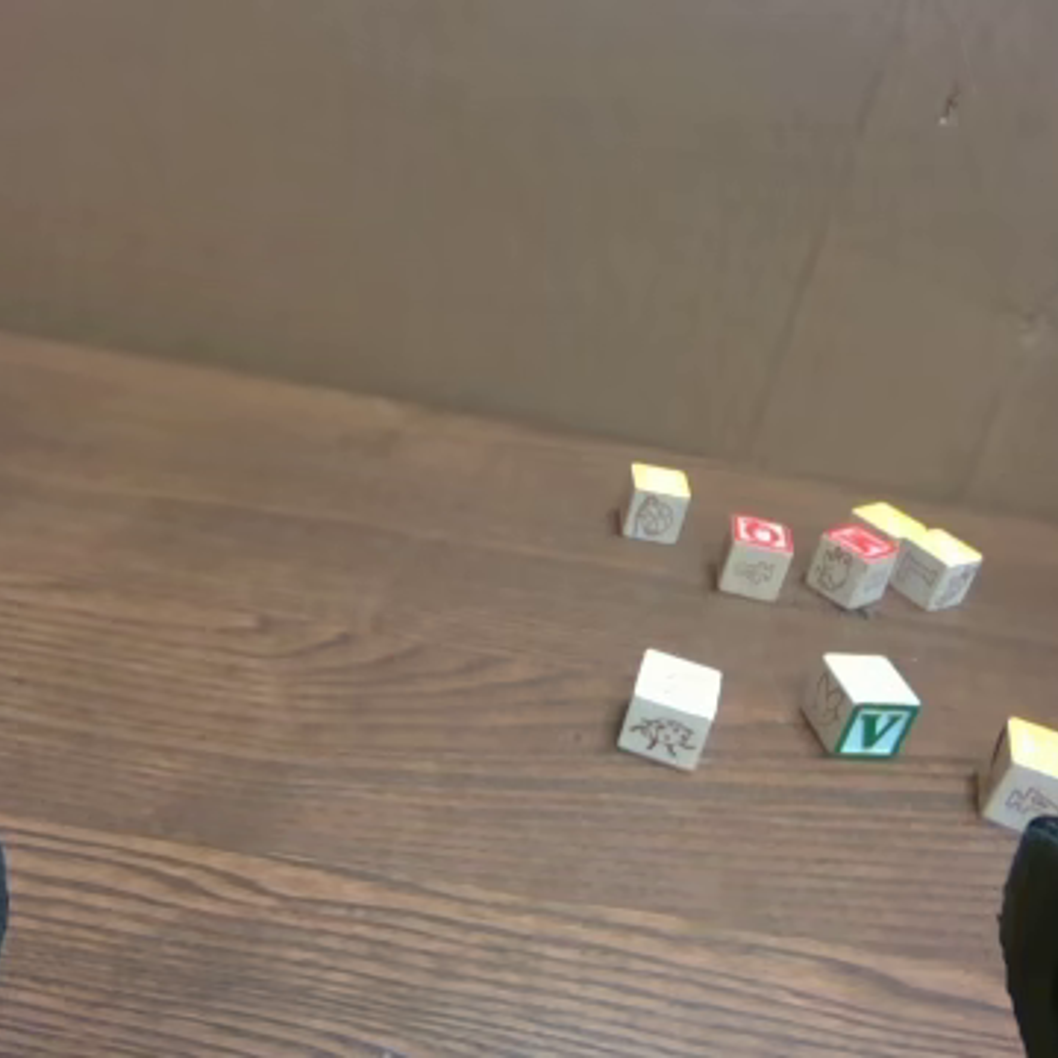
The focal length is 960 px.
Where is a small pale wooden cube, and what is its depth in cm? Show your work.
Position in the image: (680, 686)
Opposite edges: (656, 758), (686, 663)
Apparent size = sqrt((686 - 656)**2 + (758 - 663)**2) = 100 px
Actual size ~ 3.7 cm
Depth = focal length * actual size / apparent size = 960 * 3.7 / 100 = 35.5 cm
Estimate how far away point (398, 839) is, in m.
0.309
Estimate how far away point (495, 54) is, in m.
0.518
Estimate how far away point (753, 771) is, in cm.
36.6
